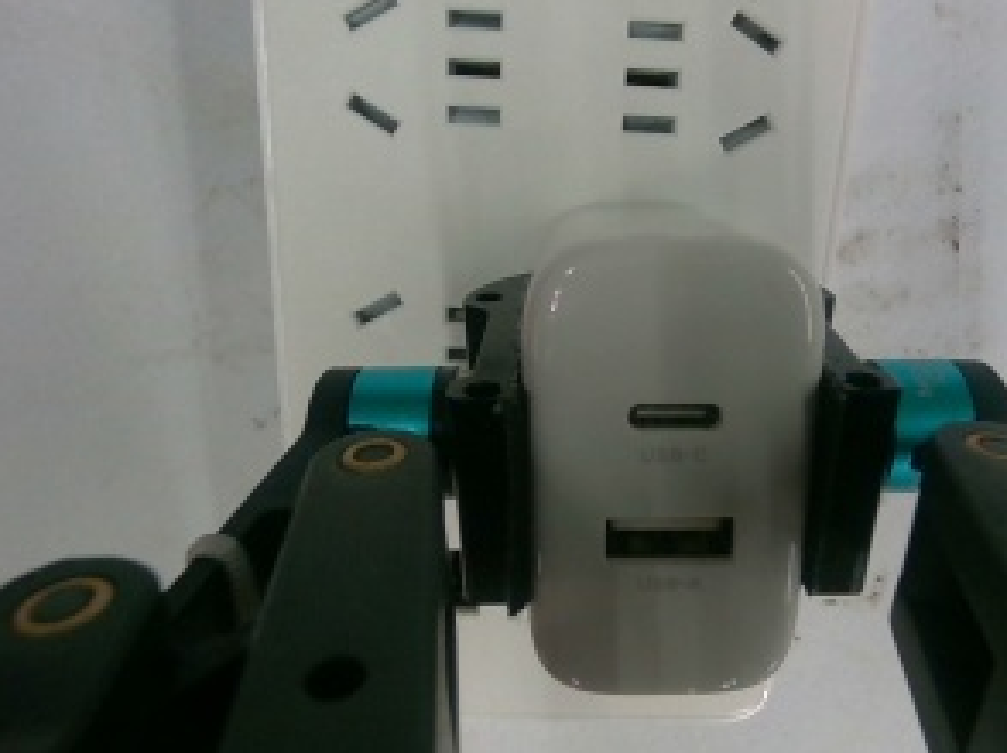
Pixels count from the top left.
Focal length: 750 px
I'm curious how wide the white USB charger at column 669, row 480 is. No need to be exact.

3 cm

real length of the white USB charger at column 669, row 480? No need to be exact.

6 cm

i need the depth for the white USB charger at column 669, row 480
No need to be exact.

9 cm

